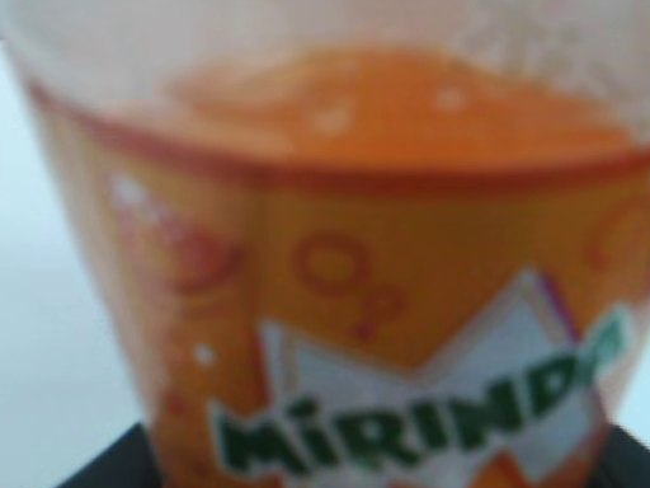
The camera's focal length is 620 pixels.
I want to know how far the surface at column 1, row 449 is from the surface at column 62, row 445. 1.4 centimetres
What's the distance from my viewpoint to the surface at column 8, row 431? 15.4 centimetres
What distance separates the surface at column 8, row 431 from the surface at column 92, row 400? 1.9 centimetres
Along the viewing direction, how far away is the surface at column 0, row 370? 16.8 centimetres
